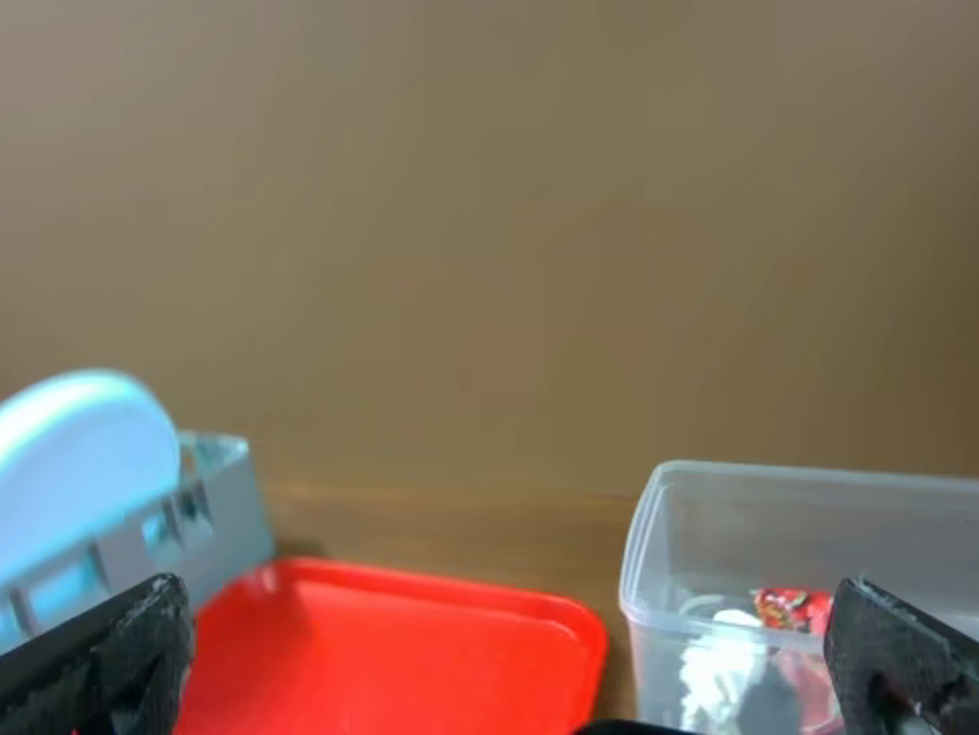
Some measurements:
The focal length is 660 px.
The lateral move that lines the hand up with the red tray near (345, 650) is 115 millimetres to the left.
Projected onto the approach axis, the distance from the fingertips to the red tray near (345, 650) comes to 259 millimetres.
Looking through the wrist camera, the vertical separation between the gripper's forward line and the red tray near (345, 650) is 296 millimetres down.
